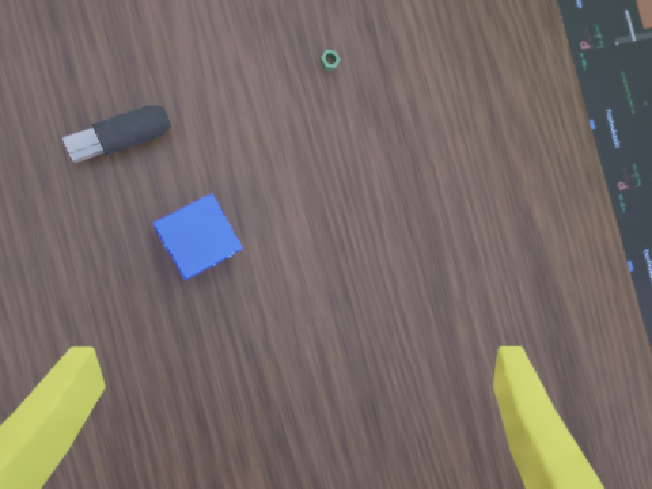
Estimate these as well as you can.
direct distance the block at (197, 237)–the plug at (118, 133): 6.5 cm
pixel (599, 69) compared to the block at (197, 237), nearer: the block at (197, 237)
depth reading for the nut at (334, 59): 33.4 cm
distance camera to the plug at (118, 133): 29.3 cm
